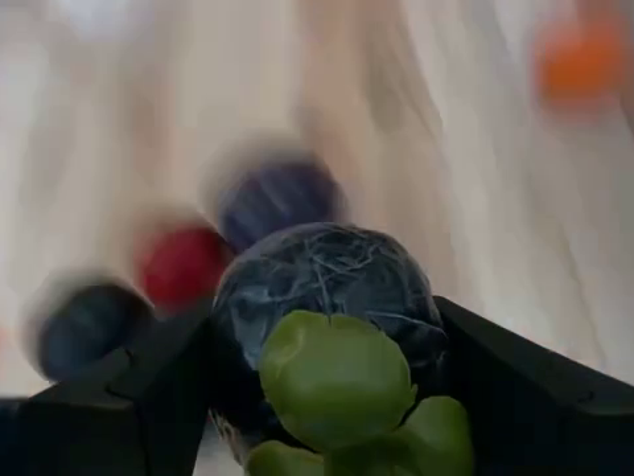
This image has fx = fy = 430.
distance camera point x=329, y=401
approx. 6.4cm
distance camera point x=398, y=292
approx. 7.8cm
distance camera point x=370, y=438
approx. 6.6cm
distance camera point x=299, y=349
approx. 6.7cm
